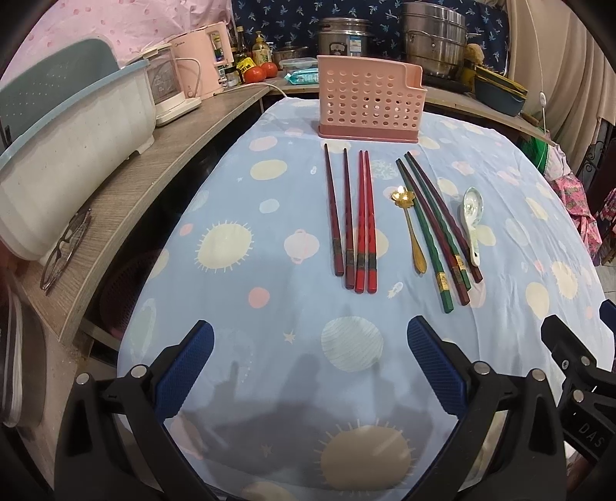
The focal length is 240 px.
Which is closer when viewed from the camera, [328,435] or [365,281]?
[328,435]

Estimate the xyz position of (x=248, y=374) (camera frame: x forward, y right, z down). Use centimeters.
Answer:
(16.1, -4.7, 9.6)

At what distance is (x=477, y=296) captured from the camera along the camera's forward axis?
0.184 meters

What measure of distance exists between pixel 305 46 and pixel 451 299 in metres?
1.299

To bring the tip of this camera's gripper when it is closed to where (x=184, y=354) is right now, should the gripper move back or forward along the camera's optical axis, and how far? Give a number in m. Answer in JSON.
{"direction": "back", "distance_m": 0.052}

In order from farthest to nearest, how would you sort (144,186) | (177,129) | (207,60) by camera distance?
(207,60) → (177,129) → (144,186)

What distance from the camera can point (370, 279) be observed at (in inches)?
7.94

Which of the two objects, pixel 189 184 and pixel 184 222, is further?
pixel 189 184

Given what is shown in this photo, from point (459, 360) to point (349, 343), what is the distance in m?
0.112

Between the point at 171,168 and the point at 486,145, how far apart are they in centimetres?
62.2

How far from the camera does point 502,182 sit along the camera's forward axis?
294 millimetres

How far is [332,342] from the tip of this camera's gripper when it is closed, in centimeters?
6.0

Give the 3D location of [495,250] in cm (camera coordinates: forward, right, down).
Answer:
(21.4, 21.9, 0.1)

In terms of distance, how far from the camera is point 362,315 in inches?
7.35

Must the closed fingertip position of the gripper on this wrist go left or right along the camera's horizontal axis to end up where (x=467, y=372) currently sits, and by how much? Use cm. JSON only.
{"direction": "right", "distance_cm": 5.6}

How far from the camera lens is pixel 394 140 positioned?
0.365 meters

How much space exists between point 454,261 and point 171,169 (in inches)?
14.72

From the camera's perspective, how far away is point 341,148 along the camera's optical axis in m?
0.347

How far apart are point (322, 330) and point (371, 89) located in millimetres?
349

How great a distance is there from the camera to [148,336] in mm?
180

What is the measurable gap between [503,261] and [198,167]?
2.122 feet

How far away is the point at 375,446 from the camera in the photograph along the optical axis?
12.0cm

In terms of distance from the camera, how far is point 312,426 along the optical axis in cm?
13.4

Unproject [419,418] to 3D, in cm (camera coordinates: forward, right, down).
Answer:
(12.8, 8.2, 12.5)

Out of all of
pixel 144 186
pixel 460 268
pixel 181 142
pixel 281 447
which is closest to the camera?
pixel 281 447

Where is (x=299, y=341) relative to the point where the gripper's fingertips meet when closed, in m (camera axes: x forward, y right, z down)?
(0.046, -0.007, 0.037)

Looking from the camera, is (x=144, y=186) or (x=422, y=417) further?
(x=144, y=186)
